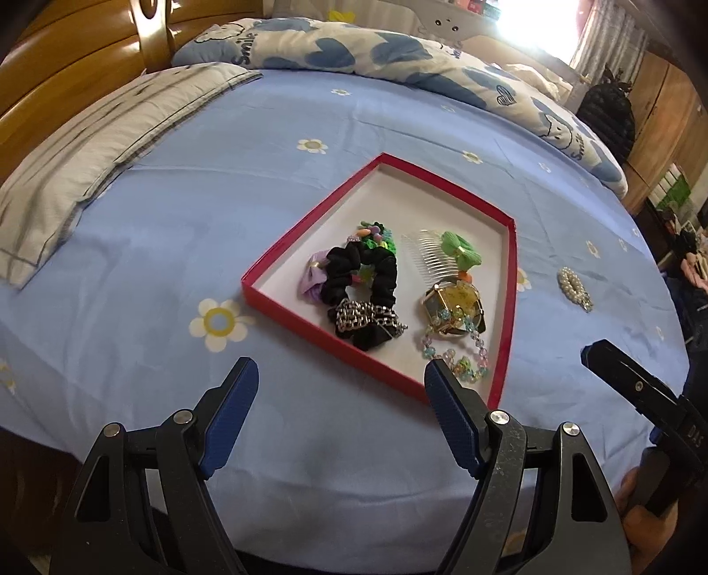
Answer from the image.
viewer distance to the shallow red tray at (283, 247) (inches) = 9.0
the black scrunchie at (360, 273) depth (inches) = 9.0
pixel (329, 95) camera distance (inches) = 20.3
